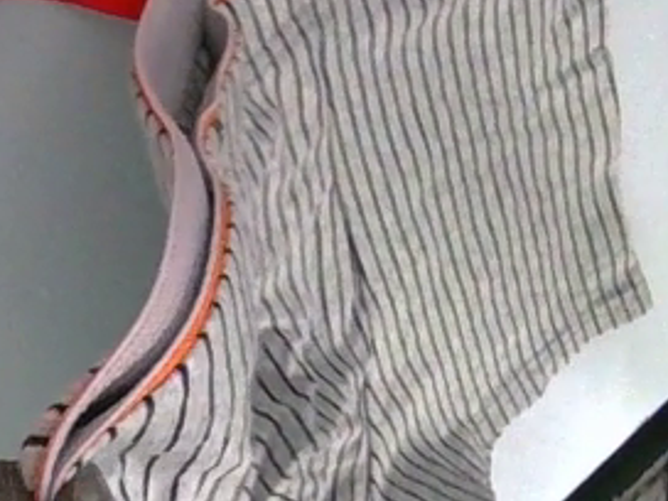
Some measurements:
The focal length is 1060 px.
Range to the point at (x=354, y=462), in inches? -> 13.2 in.
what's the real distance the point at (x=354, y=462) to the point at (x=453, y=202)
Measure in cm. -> 8.7 cm.
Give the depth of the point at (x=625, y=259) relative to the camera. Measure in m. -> 0.447 m.
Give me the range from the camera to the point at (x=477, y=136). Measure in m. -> 0.350 m.
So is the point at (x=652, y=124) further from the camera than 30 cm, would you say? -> Yes.
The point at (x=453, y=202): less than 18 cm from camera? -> No.
